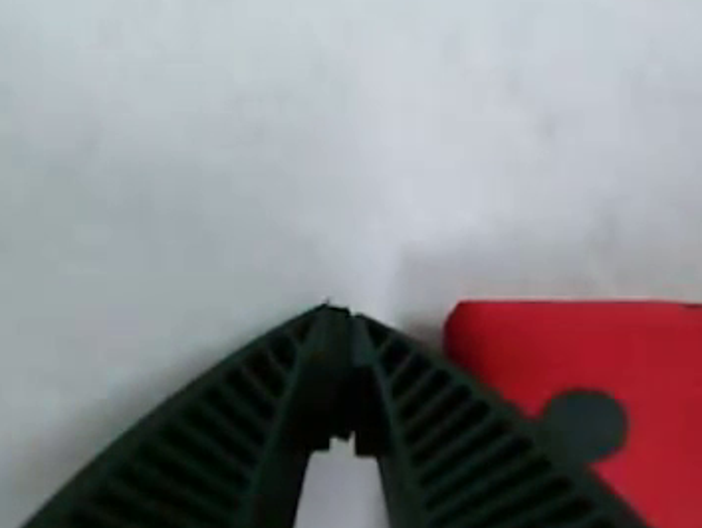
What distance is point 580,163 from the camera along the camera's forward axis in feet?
0.464

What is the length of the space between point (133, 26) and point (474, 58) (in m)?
0.052

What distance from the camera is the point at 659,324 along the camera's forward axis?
0.134 metres

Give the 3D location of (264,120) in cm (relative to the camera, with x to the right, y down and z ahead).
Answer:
(-1.3, -2.2, 13.6)

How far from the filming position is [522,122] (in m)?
0.140

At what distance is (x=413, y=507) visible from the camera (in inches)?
3.67

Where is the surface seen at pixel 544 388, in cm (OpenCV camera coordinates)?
(2.8, 1.8, 13.1)

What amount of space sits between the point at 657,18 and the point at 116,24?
0.084 m

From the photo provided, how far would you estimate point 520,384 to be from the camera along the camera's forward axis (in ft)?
0.427

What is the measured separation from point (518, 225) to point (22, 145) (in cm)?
7.6

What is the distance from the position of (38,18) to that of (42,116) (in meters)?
0.014

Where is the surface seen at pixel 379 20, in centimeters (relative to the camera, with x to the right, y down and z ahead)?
(0.4, -3.7, 13.6)

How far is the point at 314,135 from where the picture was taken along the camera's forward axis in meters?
0.137

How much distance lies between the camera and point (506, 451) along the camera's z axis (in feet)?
0.329

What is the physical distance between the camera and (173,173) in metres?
0.135

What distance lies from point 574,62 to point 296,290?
5.7 centimetres

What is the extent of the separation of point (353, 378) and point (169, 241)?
3.6 centimetres

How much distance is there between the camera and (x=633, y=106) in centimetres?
14.1
